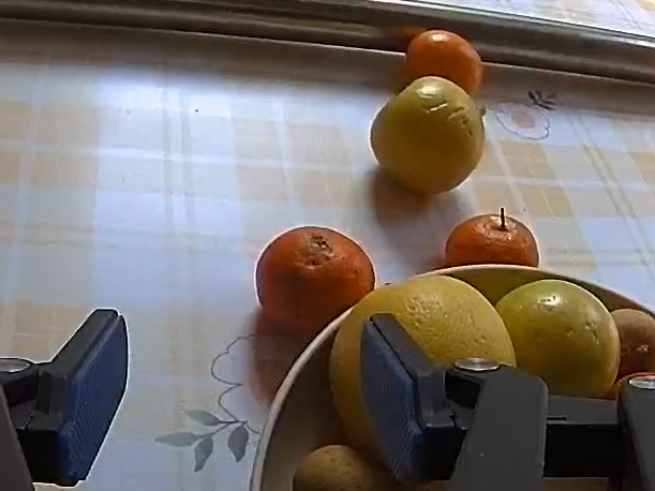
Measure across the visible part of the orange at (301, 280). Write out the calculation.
True size ≈ 3.7 cm
Opposite edges: (263, 310), (354, 241)
Apparent size = √((354 − 263)² + (310 − 241)²) = 114 px
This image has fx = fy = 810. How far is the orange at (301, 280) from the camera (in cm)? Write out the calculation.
Distance from the camera = focal length × true size ÷ apparent size = 810 × 3.7 ÷ 114 = 26.3 cm
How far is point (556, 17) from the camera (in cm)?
48.3
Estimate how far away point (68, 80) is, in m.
0.345
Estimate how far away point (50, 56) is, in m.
0.356
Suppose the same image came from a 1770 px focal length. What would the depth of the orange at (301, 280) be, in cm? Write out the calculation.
Distance from the camera = focal length × true size ÷ apparent size = 1770 × 3.7 ÷ 114 = 57.4 cm
